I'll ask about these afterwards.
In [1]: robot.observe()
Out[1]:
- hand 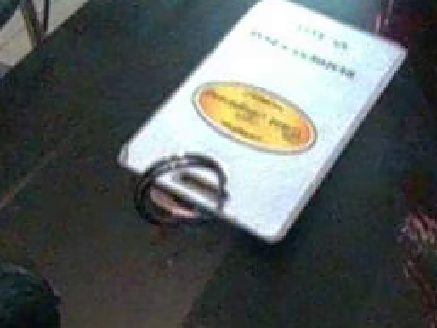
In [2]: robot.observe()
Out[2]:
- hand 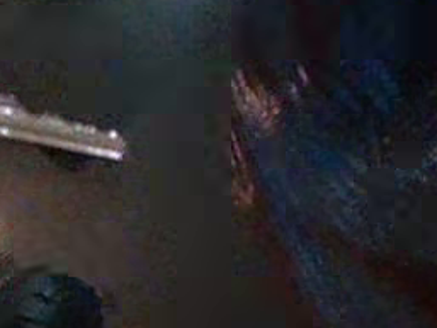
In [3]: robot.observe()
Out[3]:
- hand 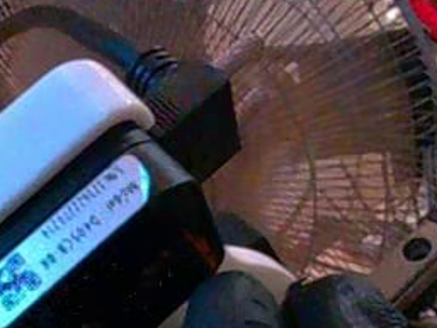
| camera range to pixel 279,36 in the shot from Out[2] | 7.4 inches |
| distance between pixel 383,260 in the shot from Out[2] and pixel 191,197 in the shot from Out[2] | 2.0 inches |
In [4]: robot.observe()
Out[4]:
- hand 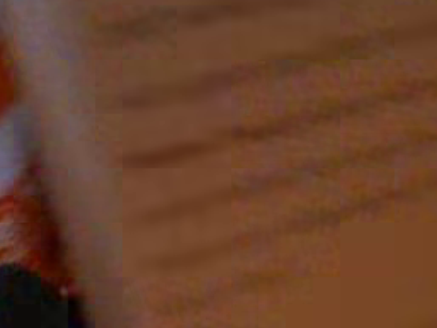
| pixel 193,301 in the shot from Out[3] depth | 3.9 inches |
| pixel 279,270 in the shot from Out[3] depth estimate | 5.5 inches |
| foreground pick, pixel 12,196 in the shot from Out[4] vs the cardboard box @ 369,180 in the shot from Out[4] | the cardboard box @ 369,180 in the shot from Out[4] |
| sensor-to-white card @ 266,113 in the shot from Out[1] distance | 7.6 inches |
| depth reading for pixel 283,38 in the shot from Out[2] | 7.4 inches |
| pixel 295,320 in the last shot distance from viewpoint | 7.5 inches |
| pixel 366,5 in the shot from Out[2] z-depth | 7.9 inches |
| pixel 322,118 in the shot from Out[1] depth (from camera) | 7.6 inches |
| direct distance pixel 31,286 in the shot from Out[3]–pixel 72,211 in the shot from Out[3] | 0.5 inches |
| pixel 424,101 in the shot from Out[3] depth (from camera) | 16.8 inches |
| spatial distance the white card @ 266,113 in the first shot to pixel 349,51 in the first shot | 1.4 inches |
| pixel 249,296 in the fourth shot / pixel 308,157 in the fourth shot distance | 1.7 inches |
